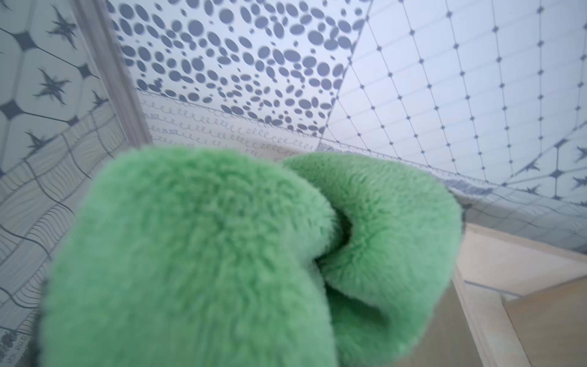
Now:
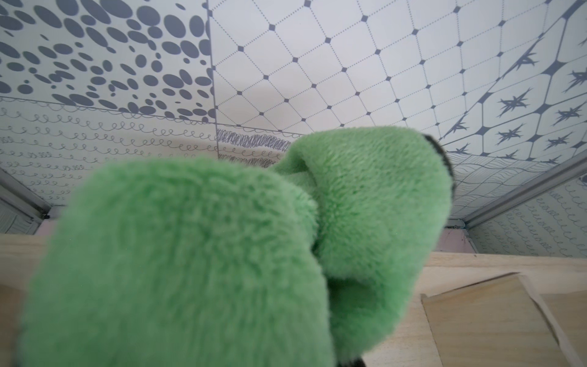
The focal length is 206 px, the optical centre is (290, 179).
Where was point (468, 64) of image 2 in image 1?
[546, 113]
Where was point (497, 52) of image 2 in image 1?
[575, 106]
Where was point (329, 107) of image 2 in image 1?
[416, 136]
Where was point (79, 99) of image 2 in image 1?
[235, 110]
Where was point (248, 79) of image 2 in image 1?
[358, 109]
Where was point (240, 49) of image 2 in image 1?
[362, 87]
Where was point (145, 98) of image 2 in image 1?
[280, 114]
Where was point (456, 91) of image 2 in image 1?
[533, 135]
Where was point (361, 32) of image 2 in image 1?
[457, 82]
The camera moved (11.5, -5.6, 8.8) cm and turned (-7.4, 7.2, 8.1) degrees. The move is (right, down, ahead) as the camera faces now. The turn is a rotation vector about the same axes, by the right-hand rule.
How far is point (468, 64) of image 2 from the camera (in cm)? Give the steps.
Match in image 1: (546, 113)
Lens distortion: small, but non-square pixels can throw off triangulation
Depth by eye: about 29.2 cm
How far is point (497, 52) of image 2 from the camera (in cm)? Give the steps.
Match in image 1: (575, 106)
Lens distortion: small, but non-square pixels can throw off triangulation
Depth by eye: about 28.3 cm
